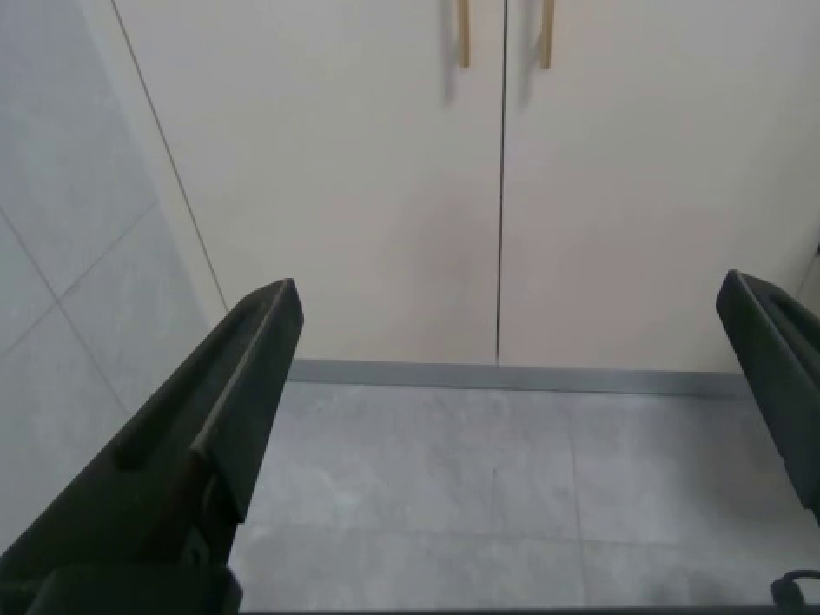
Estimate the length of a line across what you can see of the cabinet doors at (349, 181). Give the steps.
Physical span ≈ 38.5 cm
Opposite edges: (181, 181), (499, 181)
Span in pixels = 499 - 181 = 318 px
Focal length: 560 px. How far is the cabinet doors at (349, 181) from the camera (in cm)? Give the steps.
Depth = focal length × physical span / span in pixels = 560 × 38.5 / 318 = 67.8 cm
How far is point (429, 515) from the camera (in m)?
0.796
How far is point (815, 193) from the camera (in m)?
0.655
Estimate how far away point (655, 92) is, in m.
0.584
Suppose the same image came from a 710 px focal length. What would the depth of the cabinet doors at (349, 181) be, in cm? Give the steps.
Depth = focal length × physical span / span in pixels = 710 × 38.5 / 318 = 86.0 cm
